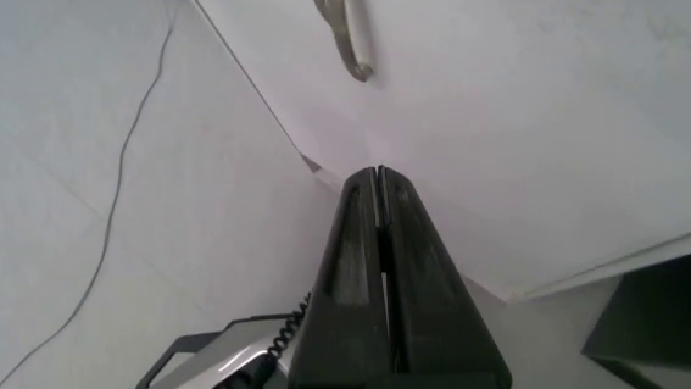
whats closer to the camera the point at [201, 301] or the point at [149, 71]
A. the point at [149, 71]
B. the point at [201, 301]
B
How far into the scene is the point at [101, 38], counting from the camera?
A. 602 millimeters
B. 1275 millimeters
B
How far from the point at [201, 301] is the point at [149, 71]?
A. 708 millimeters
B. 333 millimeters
A
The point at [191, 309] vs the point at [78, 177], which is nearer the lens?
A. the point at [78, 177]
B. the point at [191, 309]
B
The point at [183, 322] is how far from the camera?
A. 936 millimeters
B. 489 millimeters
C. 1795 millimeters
A
